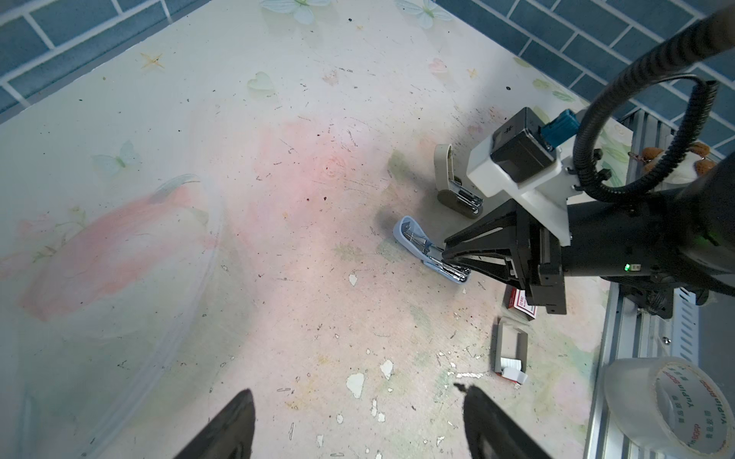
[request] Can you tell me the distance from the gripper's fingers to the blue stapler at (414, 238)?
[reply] about 22.0 centimeters
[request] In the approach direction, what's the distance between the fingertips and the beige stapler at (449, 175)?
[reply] about 25.7 centimeters
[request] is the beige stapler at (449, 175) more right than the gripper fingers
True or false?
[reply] true
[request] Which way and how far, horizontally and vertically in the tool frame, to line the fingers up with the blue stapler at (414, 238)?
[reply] 6.7 centimeters right, then 3.4 centimeters down
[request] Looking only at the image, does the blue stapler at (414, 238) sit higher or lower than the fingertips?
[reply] higher
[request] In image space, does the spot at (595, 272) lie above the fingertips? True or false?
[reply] true
